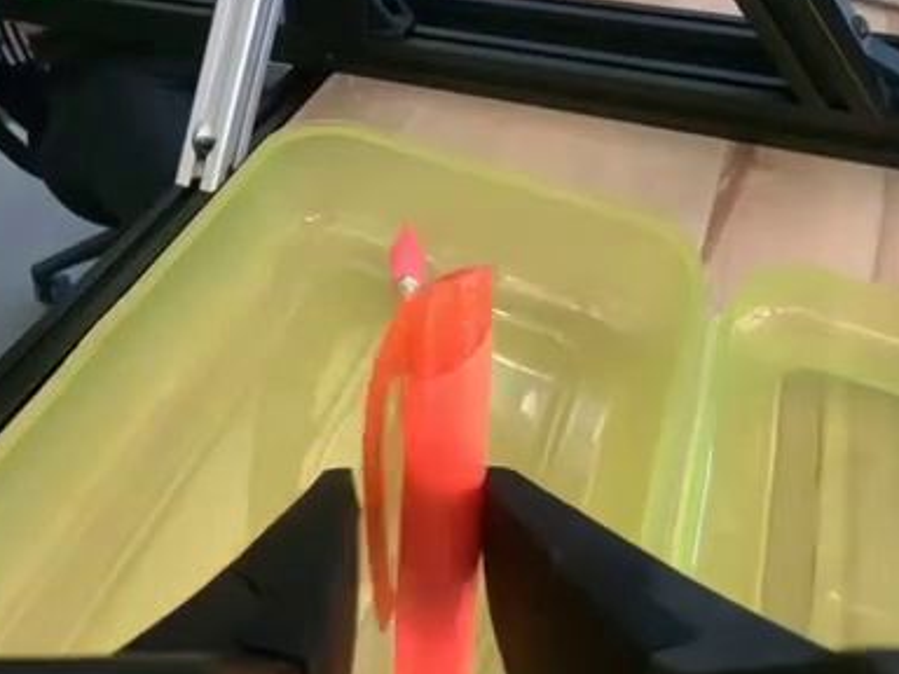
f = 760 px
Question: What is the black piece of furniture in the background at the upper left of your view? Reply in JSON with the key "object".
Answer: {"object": "office chair"}

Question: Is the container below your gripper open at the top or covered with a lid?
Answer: It is open at the top.

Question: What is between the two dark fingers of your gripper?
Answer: A bright red-orange, marker-like object is between the two fingers.

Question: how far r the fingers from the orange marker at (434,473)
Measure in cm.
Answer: 1.4 cm

